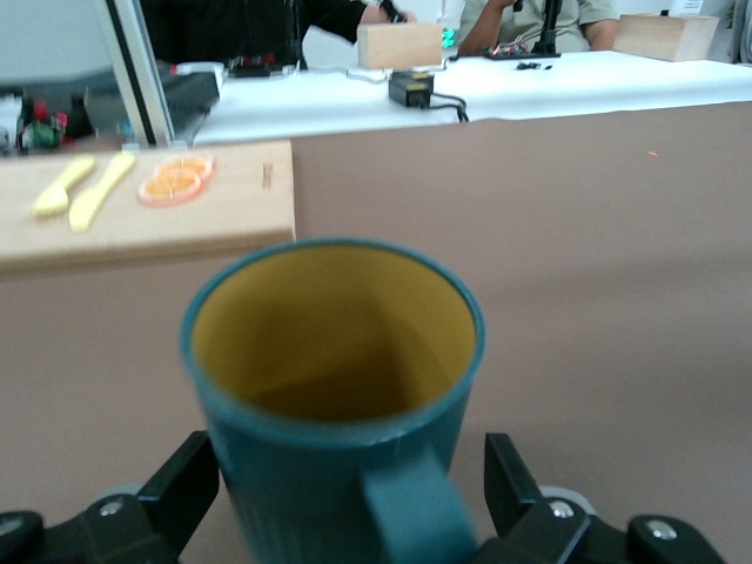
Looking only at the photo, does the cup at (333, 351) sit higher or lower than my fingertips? Higher
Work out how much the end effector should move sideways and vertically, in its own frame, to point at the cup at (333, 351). Left 7 mm; up 38 mm
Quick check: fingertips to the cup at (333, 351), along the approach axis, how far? 9 mm
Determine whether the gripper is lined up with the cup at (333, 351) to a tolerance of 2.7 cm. Nope
